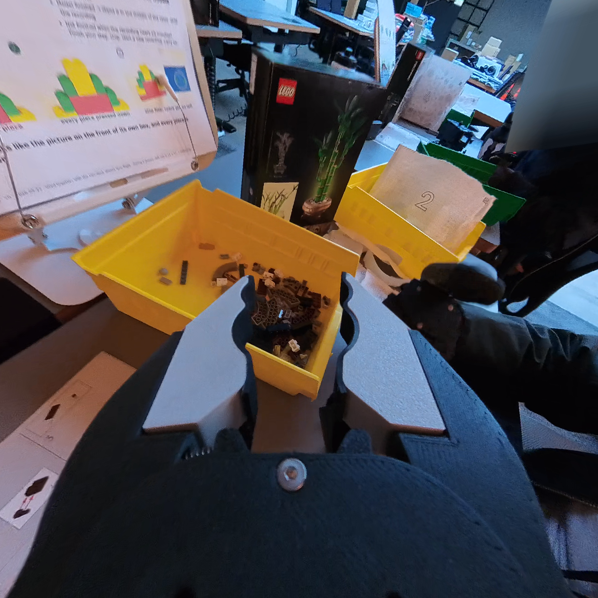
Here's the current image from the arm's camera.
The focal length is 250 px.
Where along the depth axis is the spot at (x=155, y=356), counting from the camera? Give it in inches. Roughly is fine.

Close to 3 in.

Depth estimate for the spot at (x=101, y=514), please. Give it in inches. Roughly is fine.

It's 2 in away.

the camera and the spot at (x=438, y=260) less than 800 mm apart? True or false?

true

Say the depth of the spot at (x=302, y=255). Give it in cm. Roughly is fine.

I'd say 41 cm.

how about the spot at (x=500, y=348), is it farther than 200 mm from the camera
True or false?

true

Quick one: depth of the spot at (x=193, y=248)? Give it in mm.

436 mm or so.

